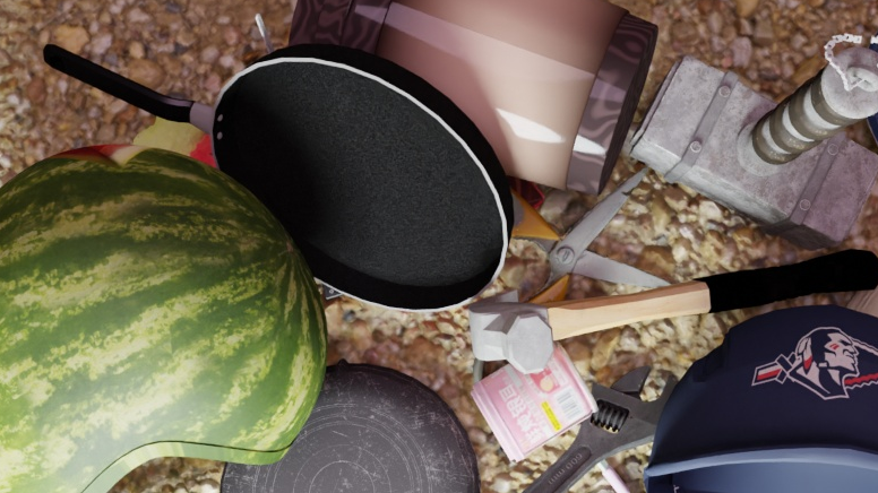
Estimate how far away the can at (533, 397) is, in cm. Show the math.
Edge pixels: (486, 425), (577, 369)
True size ≈ 8.0 cm
Size in the image = √((577 - 486)² + (425 - 369)²) = 107 px
Focal length ≈ 1040 px
Distance = focal length × true size / size in the image = 1040 × 8.0 / 107 = 77.8 cm
